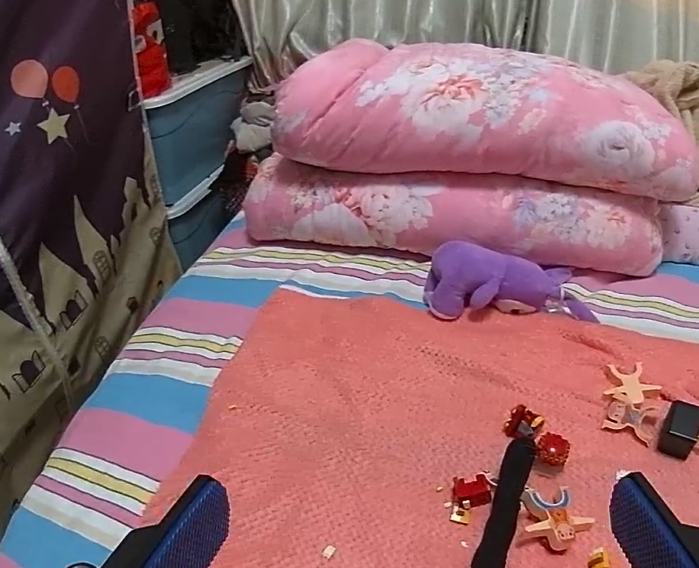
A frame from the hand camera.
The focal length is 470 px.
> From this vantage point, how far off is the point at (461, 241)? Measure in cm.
63 cm
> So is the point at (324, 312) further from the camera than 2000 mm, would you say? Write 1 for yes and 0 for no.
0
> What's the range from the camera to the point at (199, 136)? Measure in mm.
1502 mm
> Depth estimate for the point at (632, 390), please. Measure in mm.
478 mm
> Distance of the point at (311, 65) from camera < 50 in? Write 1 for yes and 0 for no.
1
